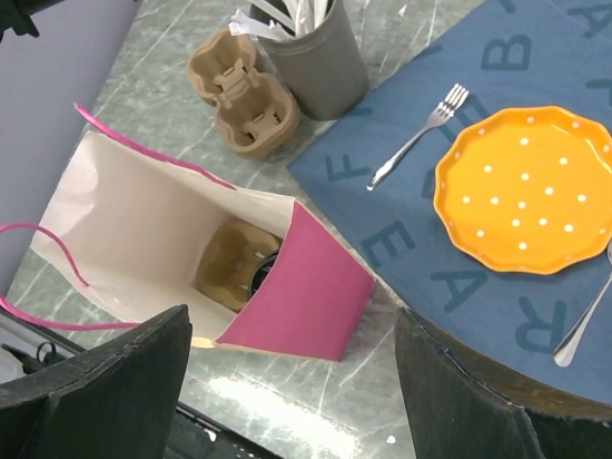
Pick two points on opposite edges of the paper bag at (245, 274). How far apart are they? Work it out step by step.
Physical size ≈ 32.7 cm
Opposite edges: (54, 194), (356, 321)
Size in pixels = sqrt((356 - 54)^2 + (321 - 194)^2) = 328 px
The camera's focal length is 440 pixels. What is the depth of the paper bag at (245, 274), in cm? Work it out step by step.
Depth = focal length * physical size / size in pixels = 440 * 32.7 / 328 = 43.9 cm
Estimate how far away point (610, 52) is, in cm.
49.8
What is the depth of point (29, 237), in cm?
79.2
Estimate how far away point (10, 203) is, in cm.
74.8
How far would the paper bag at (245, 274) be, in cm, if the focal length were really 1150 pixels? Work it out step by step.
Depth = focal length * physical size / size in pixels = 1150 * 32.7 / 328 = 114.6 cm
